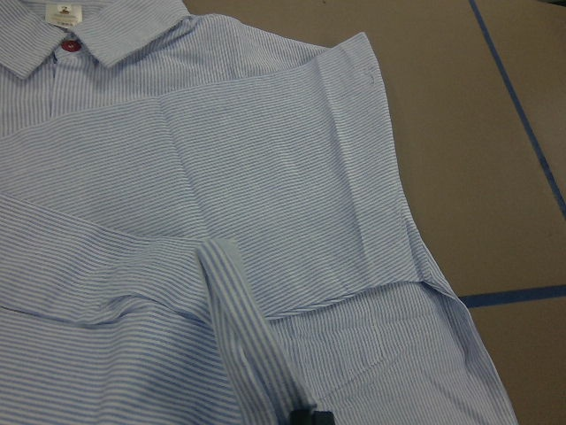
Estimate the camera's range to the spot at pixel <367, 404>. Answer in a sentence.
=> I'd estimate 26 centimetres.
Estimate the camera's range to the spot at pixel <192, 207>. Tell me briefly.
=> Around 28 centimetres.
what depth is the spot at pixel <95, 158> at
Tell me briefly.
=> Roughly 28 centimetres.
